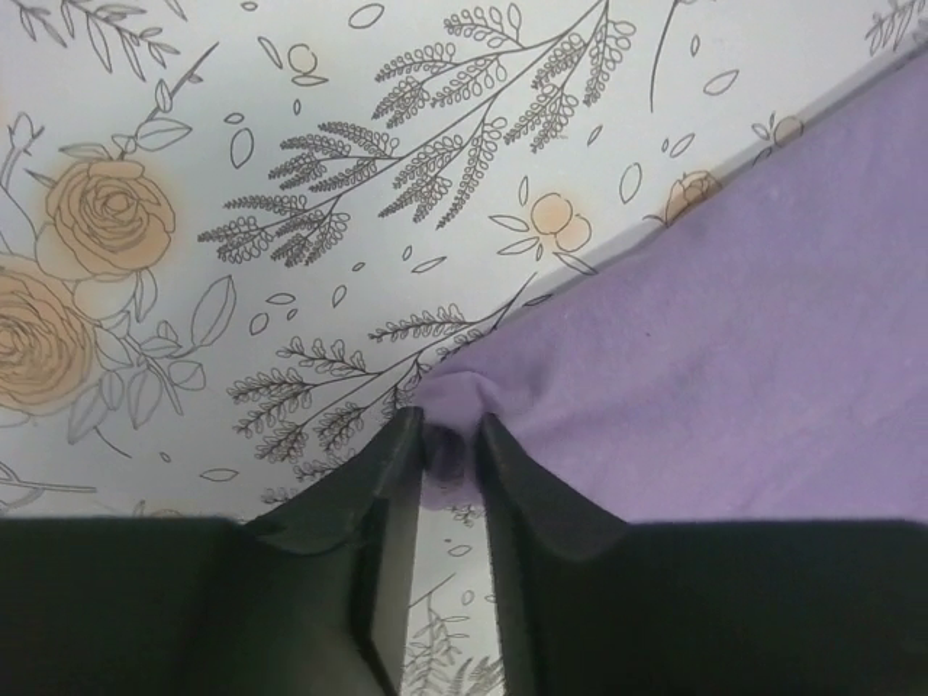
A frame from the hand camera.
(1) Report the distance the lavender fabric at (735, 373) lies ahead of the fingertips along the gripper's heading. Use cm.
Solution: 1.7 cm
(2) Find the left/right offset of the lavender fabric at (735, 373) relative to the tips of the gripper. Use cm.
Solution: 8.2 cm right
